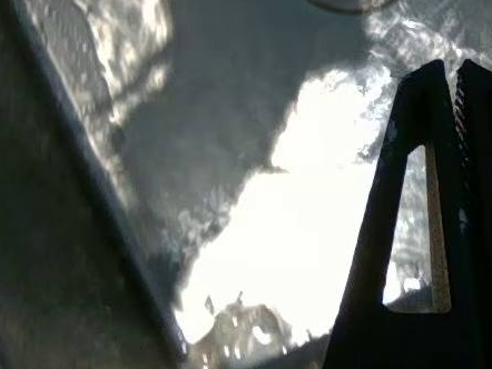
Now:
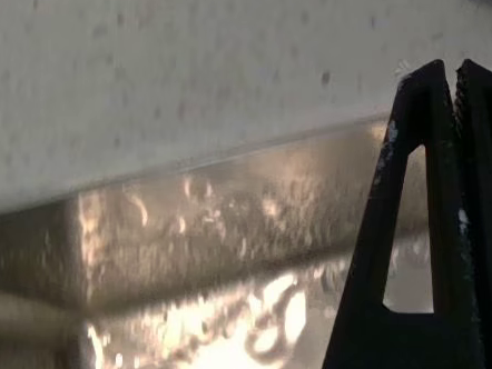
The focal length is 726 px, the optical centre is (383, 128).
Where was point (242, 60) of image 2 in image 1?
out of view
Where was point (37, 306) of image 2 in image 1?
out of view
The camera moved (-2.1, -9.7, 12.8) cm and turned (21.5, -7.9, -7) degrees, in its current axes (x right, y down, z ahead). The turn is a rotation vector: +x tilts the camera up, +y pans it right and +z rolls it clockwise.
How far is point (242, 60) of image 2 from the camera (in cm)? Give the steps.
In image 1: out of view, so can't triangulate
Depth by eye ≈ 25.7 cm
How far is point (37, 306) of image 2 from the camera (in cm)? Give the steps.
In image 1: out of view, so can't triangulate
Depth by eye ≈ 38.0 cm
